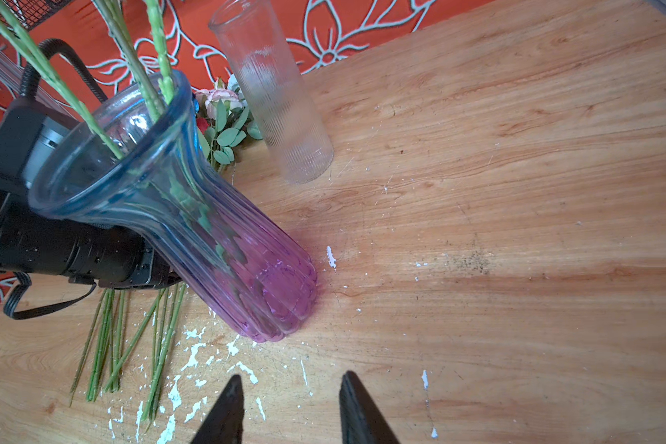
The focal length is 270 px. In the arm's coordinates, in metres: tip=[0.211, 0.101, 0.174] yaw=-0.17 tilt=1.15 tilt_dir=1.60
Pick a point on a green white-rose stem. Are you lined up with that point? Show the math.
Green white-rose stem: at (167, 74)
Going straight down, the gripper lands at: (375, 417)
Error right in the picture ~ -0.040 m
Error up in the picture ~ 0.127 m
Picture right, in the arm's axes = (cos(yaw), sin(yaw)) = (cos(-0.17), sin(-0.17)) = (0.986, -0.169)
Picture up, in the arm's axes = (-sin(yaw), cos(yaw)) = (0.169, 0.986)
Move = error right * picture right + error up * picture up = -0.040 * (0.986, -0.169) + 0.127 * (0.169, 0.986) = (-0.018, 0.132) m
New position = tip + move = (0.211, 0.101) + (-0.018, 0.132) = (0.193, 0.233) m
Distance to move = sqrt((-0.018)**2 + 0.132**2) = 0.133 m
Lined up (within 0.02 m)? 0.133 >= 0.02, so no
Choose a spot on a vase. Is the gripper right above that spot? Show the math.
Vase: at (159, 192)
Going straight down, the gripper lands at: (375, 417)
Error right in the picture ~ -0.056 m
Error up in the picture ~ 0.081 m
Picture right, in the arm's axes = (cos(yaw), sin(yaw)) = (cos(-0.17), sin(-0.17)) = (0.986, -0.169)
Picture up, in the arm's axes = (-sin(yaw), cos(yaw)) = (0.169, 0.986)
Move = error right * picture right + error up * picture up = -0.056 * (0.986, -0.169) + 0.081 * (0.169, 0.986) = (-0.042, 0.089) m
New position = tip + move = (0.211, 0.101) + (-0.042, 0.089) = (0.169, 0.190) m
Distance to move = sqrt((-0.042)**2 + 0.089**2) = 0.098 m
Lined up (within 0.02 m)? 0.098 >= 0.02, so no
